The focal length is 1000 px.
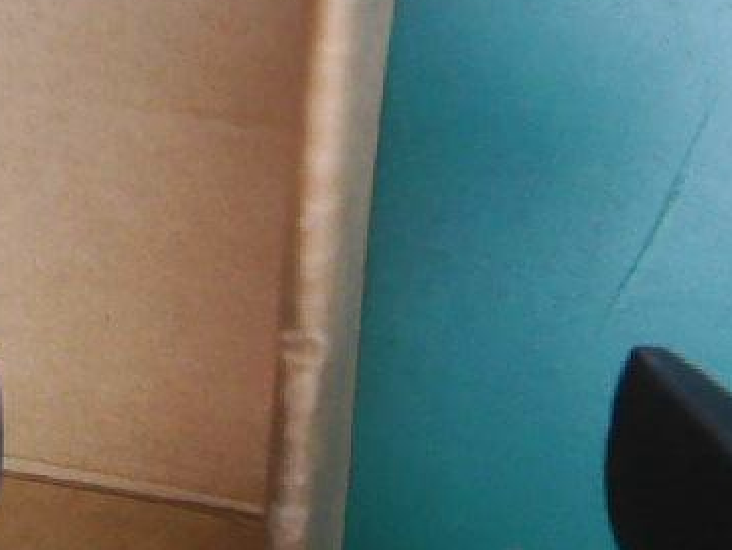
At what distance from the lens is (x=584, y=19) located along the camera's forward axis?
17.5 cm

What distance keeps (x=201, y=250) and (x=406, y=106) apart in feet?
0.163

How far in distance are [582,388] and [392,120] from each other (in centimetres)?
6.5

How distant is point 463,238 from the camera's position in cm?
19.3

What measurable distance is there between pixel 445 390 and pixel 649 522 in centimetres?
9.0

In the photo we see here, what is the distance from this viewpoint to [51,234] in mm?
198

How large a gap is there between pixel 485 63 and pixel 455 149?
17 millimetres

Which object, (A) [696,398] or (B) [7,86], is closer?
(A) [696,398]

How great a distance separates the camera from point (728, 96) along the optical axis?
0.587 ft

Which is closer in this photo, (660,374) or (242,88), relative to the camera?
(660,374)

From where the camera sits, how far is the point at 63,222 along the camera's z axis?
7.73 inches

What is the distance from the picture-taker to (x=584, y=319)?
0.649 ft

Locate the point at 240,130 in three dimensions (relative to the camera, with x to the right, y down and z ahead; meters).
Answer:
(-0.024, -0.027, 0.187)

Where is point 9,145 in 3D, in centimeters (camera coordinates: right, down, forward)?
(-7.0, -2.5, 19.1)

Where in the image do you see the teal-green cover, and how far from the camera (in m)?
(621, 15), 0.175 m

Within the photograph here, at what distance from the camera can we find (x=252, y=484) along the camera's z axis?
8.50 inches

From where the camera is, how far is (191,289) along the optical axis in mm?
200

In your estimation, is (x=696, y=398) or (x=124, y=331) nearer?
(x=696, y=398)
